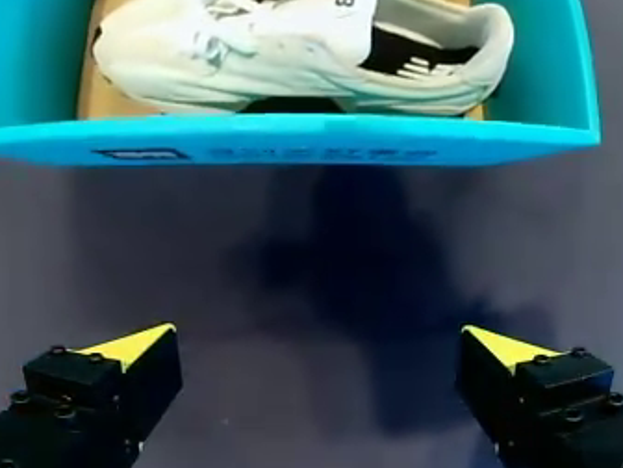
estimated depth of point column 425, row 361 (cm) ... 31.8
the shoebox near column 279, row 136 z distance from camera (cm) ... 17.1
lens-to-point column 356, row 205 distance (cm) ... 30.6
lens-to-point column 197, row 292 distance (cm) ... 30.7
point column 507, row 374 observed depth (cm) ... 8.5
